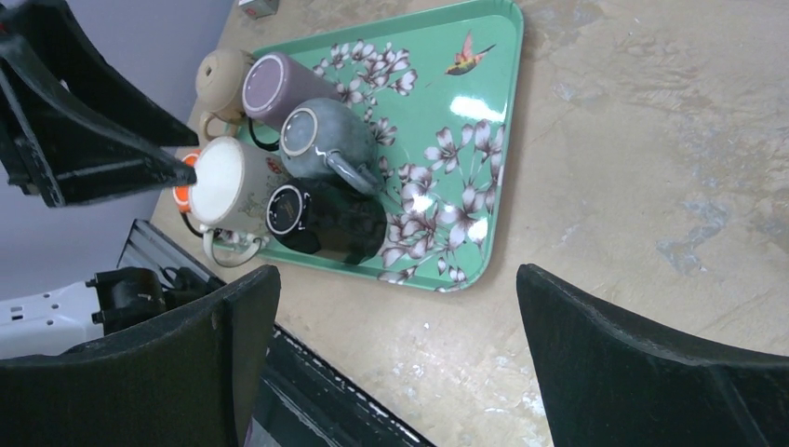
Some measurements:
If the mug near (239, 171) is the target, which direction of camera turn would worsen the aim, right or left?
right

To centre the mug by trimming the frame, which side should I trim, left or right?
right

